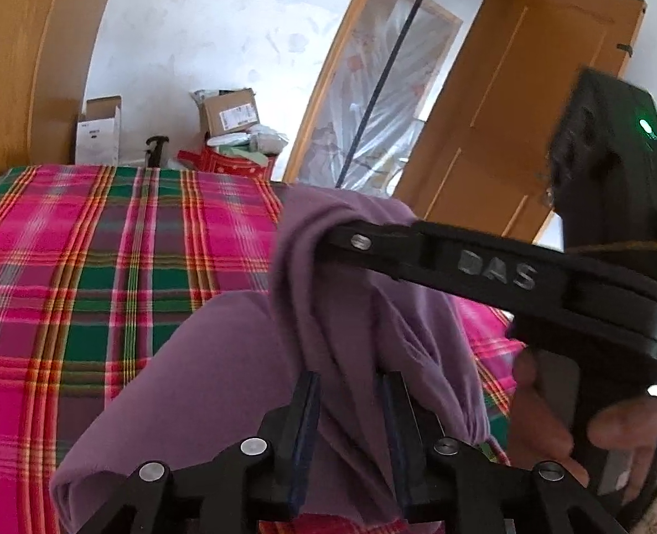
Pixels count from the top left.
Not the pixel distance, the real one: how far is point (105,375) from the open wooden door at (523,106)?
About 170.9cm apart.
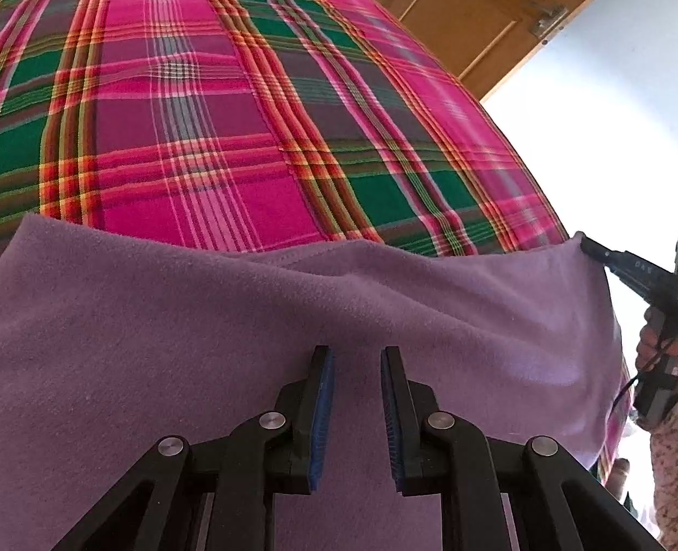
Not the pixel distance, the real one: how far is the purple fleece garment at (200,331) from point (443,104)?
About 32.2cm apart.
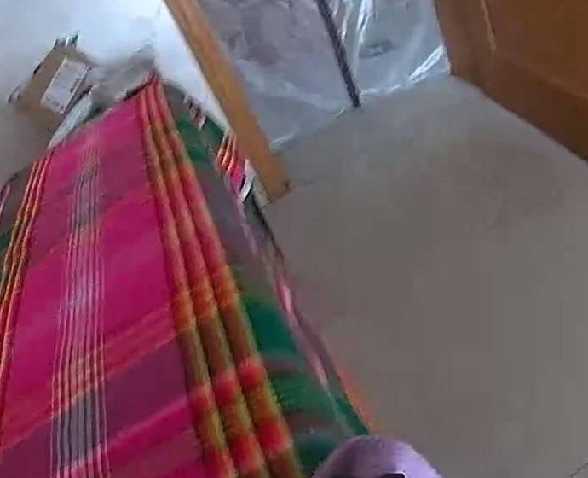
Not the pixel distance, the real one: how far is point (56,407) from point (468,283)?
About 101.5cm apart.
